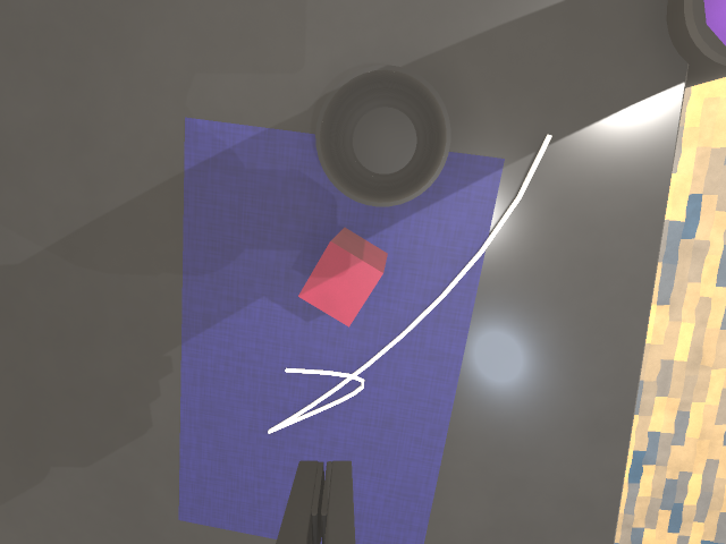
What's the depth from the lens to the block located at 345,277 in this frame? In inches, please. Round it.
11
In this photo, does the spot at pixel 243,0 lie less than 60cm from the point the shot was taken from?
Yes
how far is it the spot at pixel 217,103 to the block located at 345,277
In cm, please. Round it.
18
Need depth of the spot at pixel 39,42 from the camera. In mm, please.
327
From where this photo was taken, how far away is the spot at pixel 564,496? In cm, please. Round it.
38
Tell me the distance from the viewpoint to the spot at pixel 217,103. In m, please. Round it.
0.32
